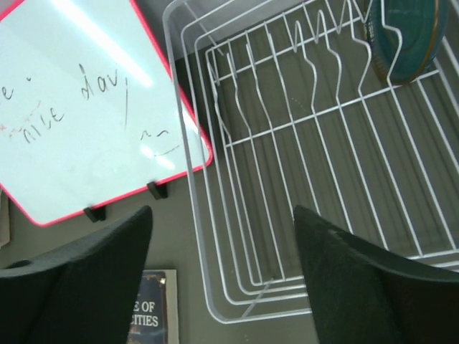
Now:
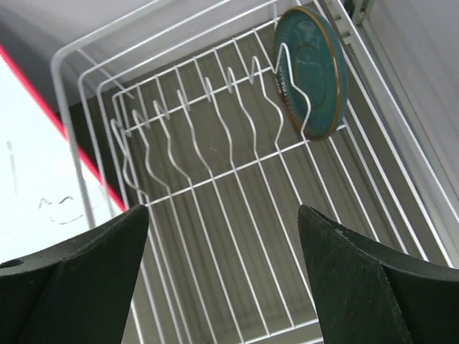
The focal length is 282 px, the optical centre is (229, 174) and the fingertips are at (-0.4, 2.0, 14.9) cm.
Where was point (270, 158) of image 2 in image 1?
[351, 105]
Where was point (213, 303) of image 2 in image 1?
[282, 240]
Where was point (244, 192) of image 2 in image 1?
[323, 137]
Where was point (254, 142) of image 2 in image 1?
[337, 89]
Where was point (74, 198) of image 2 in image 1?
[169, 132]
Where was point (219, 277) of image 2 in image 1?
[290, 218]
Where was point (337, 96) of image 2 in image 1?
[433, 29]
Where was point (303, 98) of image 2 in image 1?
[394, 37]
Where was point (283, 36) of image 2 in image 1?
out of view
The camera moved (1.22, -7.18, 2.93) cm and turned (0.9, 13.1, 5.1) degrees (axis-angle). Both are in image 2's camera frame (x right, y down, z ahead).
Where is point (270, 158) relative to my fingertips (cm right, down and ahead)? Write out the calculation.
Same point in image 1: (351, 105)
Lens distortion: small
Without the rotation = (351, 105) rotated by (-0.9, -13.1, -5.1) degrees = (274, 107)
Parallax in y = 107 − 158 = -51 px
Pixels from centre = 107 − 174 = -67 px
Depth = (focal length × move down − pixels from centre × move ahead) ÷ parallax = (282 × (-7.18) − (-67) × 2.93) ÷ (-51) = (-2024.76 − (-196.31)) ÷ (-51) = -1828.45 ÷ (-51) = 35.9 cm
Right of the camera = (x − centre x) × depth ÷ focal length = (270 − 229) × 35.9 ÷ 282 = 5.2 cm
Down from the camera = (y − centre y) × depth ÷ focal length = (158 − 174) × 35.9 ÷ 282 = -2.0 cm
Offset = (right, down, depth) − fingertips = (5.2, -2.0, 35.9) − (-0.4, 2.0, 14.9) = (5.6, -4.0, 21.0) cm
If I closed now, would that point be between the fingertips? no
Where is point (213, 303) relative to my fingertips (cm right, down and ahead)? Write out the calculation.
Same point in image 1: (282, 240)
Lens distortion: small
Without the rotation = (282, 240) rotated by (-0.9, -13.1, -5.1) degrees = (223, 241)
Parallax in y = 241 − 303 = -62 px
Pixels from centre = 241 − 174 = 67 px
Depth = (focal length × move down − pixels from centre × move ahead) ÷ parallax = (282 × (-7.18) − 67 × 2.93) ÷ (-62) = (-2024.76 − 196.31) ÷ (-62) = -2221.07 ÷ (-62) = 35.8 cm
Right of the camera = (x − centre x) × depth ÷ focal length = (213 − 229) × 35.8 ÷ 282 = -2.0 cm
Down from the camera = (y − centre y) × depth ÷ focal length = (303 − 174) × 35.8 ÷ 282 = 16.4 cm
Offset = (right, down, depth) − fingertips = (-2.0, 16.4, 35.8) − (-0.4, 2.0, 14.9) = (-1.6, 14.4, 20.9) cm
If I closed now, would that point be between the fingertips? no
